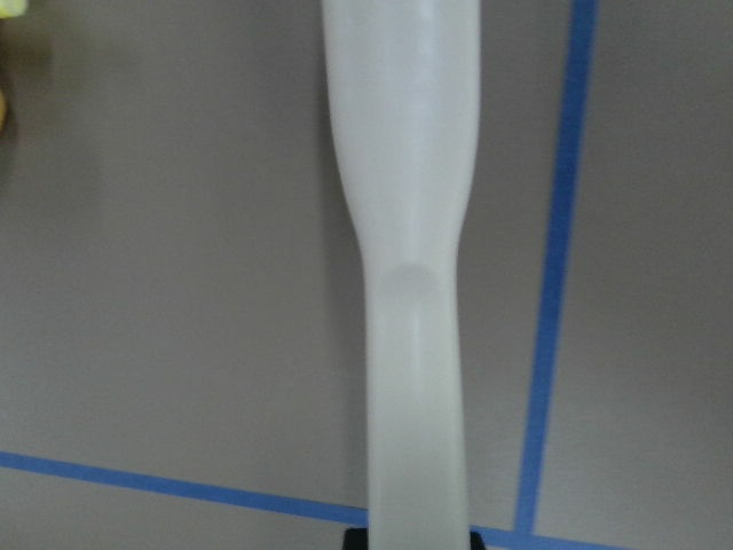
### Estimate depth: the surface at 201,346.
279 millimeters

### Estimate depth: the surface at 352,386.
269 millimeters

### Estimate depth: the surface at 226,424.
286 millimeters

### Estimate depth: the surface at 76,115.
265 millimeters

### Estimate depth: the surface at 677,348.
241 millimeters

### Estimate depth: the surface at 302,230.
257 millimeters

